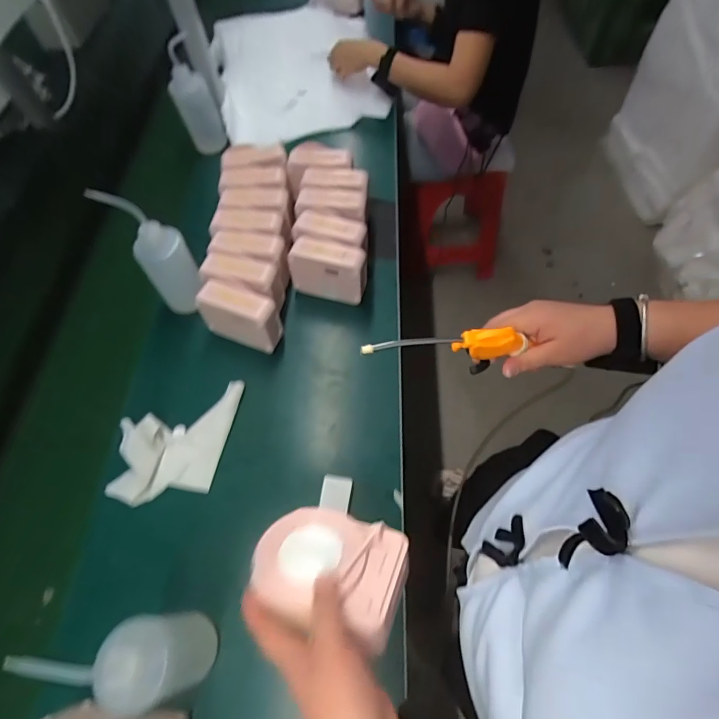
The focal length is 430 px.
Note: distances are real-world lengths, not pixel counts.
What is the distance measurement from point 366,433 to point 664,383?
447 millimetres

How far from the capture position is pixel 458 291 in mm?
1686

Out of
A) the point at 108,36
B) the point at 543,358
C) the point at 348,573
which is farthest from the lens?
the point at 108,36

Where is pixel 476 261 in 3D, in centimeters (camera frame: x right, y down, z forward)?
(44.2, -37.0, 161.1)

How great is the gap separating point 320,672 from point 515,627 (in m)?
0.14

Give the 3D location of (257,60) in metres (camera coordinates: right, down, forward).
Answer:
(-0.271, -0.796, 1.137)

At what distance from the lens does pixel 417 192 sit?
1.41 m

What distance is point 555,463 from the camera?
0.34 meters

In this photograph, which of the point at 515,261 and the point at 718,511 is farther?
the point at 515,261

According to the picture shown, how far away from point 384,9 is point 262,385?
1.09m

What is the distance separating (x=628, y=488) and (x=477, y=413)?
83.2 centimetres

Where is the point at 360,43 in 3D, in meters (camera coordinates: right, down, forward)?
(0.003, -0.692, 0.935)

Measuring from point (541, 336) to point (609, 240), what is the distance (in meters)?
1.46

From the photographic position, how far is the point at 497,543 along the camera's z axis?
31.7 centimetres

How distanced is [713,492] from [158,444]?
630mm

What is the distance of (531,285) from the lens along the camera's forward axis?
164.5 centimetres

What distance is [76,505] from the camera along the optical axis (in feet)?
2.07

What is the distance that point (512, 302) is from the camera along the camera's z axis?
5.561ft

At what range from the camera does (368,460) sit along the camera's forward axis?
63.9 centimetres

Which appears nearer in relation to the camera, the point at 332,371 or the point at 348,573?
the point at 348,573

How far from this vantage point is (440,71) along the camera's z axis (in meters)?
0.94

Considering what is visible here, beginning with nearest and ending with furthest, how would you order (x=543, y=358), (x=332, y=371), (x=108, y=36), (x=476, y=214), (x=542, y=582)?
(x=542, y=582) < (x=543, y=358) < (x=332, y=371) < (x=108, y=36) < (x=476, y=214)

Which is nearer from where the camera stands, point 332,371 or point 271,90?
point 332,371
